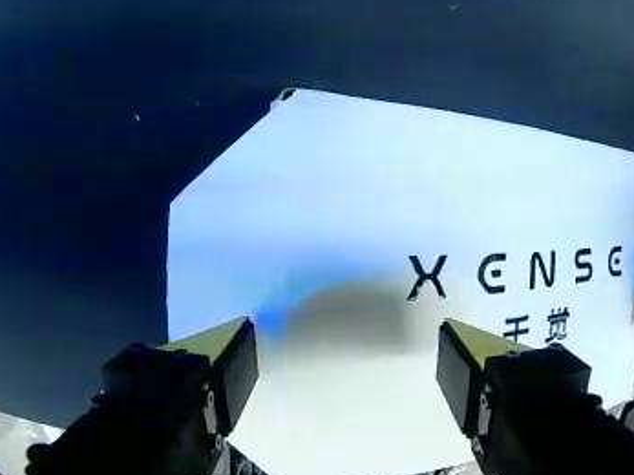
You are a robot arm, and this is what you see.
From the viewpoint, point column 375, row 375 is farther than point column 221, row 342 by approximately 1.4 inches.
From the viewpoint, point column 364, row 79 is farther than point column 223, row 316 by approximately 1.0 inches.
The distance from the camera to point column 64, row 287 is 6.3 inches.
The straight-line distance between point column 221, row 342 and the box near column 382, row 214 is 2.8 inches.
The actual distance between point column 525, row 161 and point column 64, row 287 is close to 8.6 inches.
